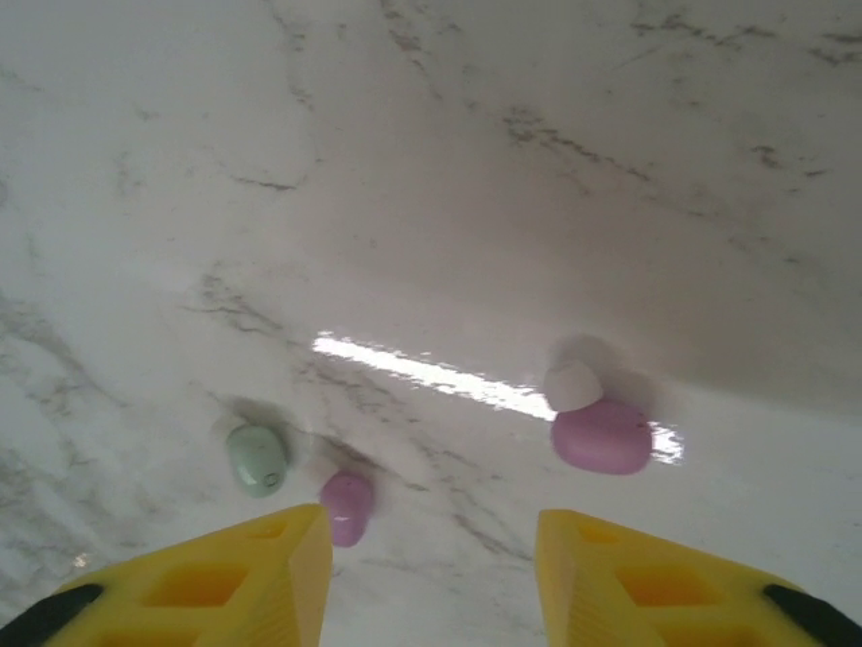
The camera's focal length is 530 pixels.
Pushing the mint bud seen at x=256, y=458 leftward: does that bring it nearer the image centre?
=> no
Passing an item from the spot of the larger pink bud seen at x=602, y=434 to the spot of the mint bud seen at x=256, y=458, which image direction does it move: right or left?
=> left
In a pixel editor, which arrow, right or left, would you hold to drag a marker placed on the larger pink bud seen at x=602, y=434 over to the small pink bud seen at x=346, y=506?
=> left
